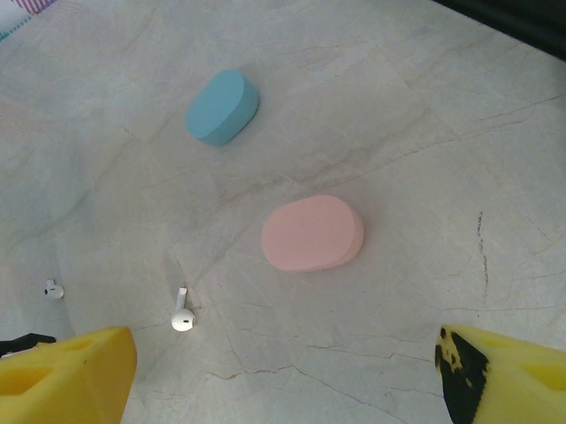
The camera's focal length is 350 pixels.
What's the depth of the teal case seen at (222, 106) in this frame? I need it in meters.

Around 0.251 meters.

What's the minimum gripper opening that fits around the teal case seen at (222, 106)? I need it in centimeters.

Around 5.7 centimeters.

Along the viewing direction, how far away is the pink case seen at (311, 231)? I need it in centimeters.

Around 19.6 centimeters.

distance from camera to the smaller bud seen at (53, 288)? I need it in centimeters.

Around 34.1 centimeters.

